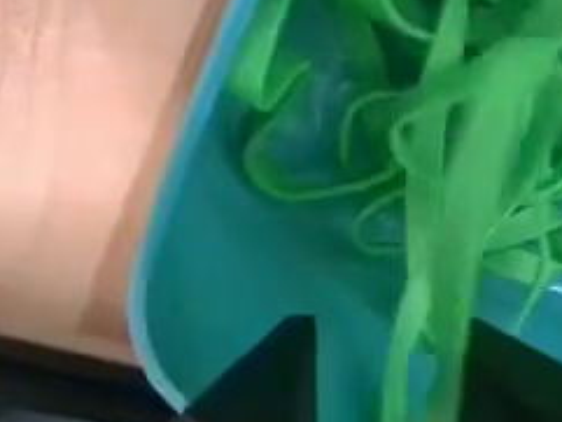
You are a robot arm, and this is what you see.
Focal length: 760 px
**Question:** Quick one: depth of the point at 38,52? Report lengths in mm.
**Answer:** 142 mm

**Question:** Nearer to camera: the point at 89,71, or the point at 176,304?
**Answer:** the point at 176,304

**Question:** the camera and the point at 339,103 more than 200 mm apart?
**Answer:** nope

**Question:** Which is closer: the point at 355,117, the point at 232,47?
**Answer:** the point at 232,47

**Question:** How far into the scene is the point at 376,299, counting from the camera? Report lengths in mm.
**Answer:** 151 mm

